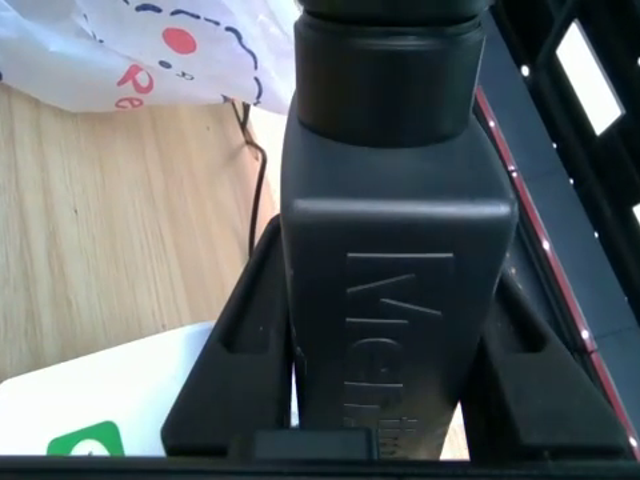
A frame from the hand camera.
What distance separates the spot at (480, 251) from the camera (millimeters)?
About 60 millimeters.

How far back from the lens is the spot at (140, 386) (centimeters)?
About 10.4 centimeters.

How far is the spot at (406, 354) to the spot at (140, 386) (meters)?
About 0.065 meters.

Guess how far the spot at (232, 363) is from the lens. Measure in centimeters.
About 7.5 centimeters.

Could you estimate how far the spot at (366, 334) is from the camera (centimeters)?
About 7.2 centimeters.

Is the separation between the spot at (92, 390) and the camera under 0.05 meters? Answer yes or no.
No.

